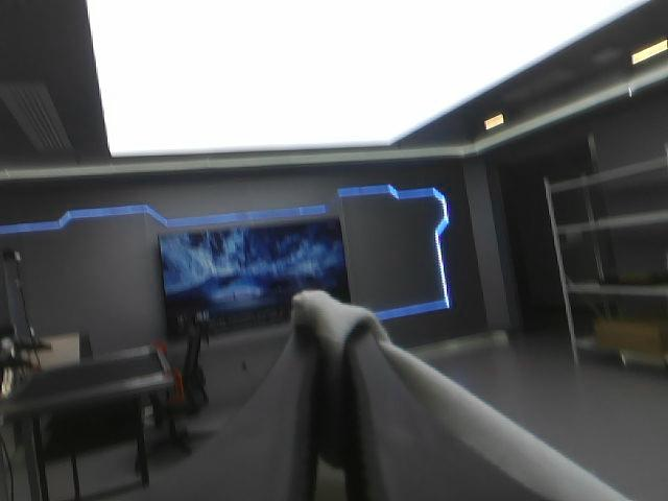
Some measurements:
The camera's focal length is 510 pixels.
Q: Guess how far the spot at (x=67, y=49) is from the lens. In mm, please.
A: It's roughly 2972 mm from the lens.
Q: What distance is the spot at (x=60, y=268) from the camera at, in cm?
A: That's 523.5 cm.
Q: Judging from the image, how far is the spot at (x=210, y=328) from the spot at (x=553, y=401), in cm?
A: Estimated: 334.2 cm.
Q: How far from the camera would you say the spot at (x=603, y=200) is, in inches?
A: It's about 202.5 in away.
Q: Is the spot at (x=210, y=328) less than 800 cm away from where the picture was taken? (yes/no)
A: yes
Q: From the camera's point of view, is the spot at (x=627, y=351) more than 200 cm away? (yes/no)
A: yes
